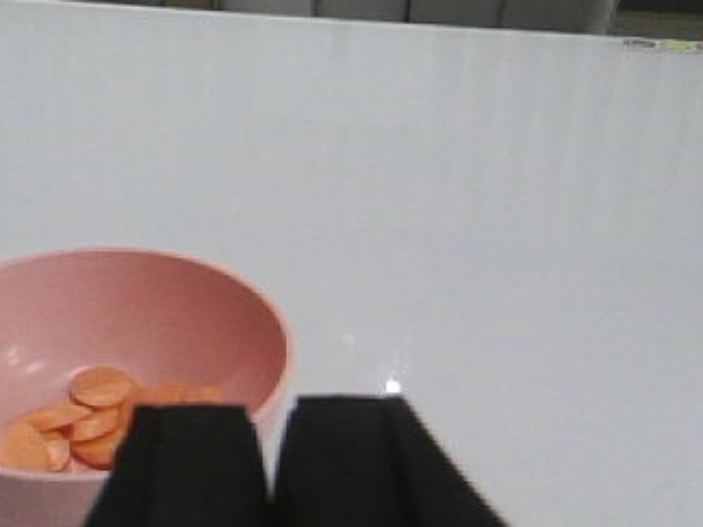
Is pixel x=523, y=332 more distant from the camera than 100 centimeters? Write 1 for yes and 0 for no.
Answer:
0
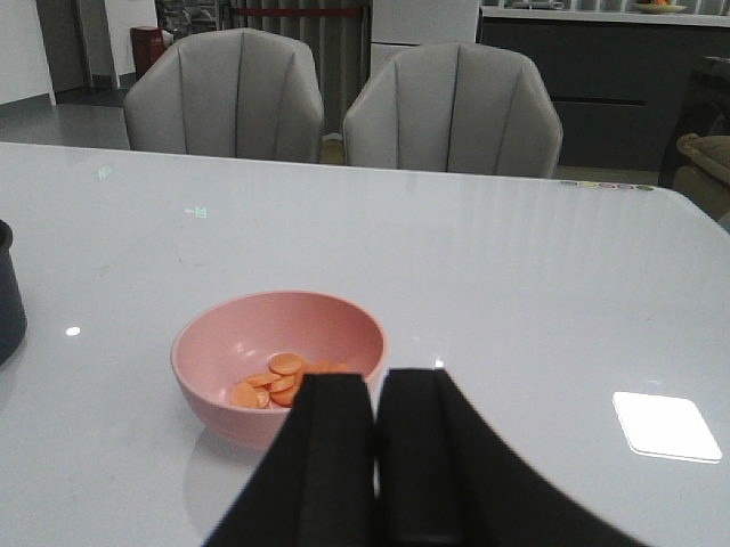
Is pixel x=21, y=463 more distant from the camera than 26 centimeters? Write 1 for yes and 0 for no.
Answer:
1
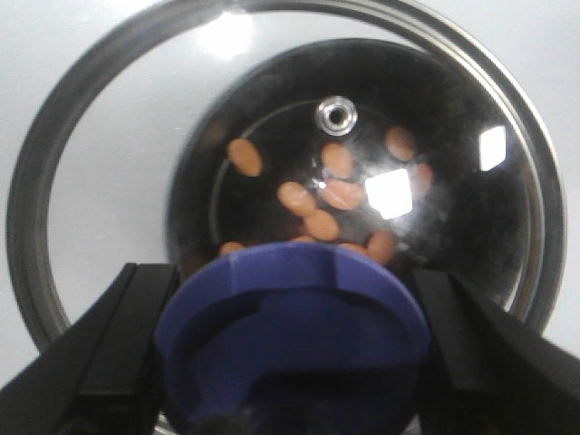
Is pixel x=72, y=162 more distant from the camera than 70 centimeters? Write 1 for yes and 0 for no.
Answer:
0
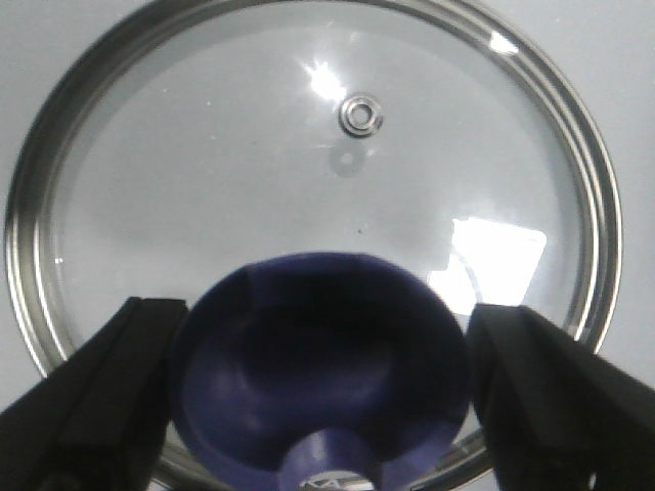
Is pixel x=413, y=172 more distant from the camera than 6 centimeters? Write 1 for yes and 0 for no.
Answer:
1
